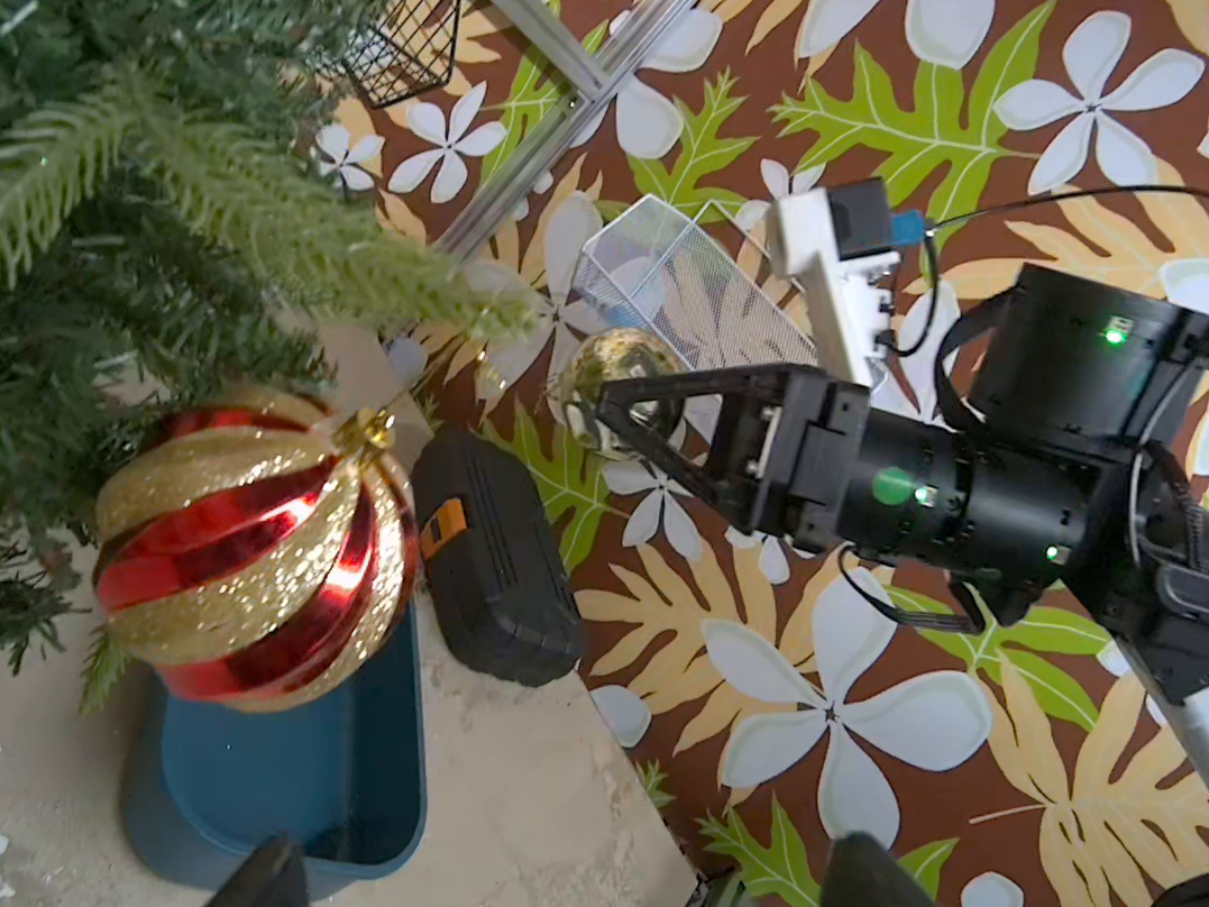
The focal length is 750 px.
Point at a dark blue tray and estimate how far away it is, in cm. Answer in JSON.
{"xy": [317, 772], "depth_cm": 49.4}
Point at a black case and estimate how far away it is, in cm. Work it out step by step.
Pixel: (496, 576)
Endpoints: (451, 428), (528, 683)
Span in pixels = sqrt((528 - 451)^2 + (683 - 428)^2) = 266 px
True span ≈ 25.4 cm
Depth = focal length * true span / span in pixels = 750 * 25.4 / 266 = 71.6 cm
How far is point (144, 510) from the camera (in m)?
0.168
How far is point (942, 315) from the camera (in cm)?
70.7
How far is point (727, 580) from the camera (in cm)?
80.3
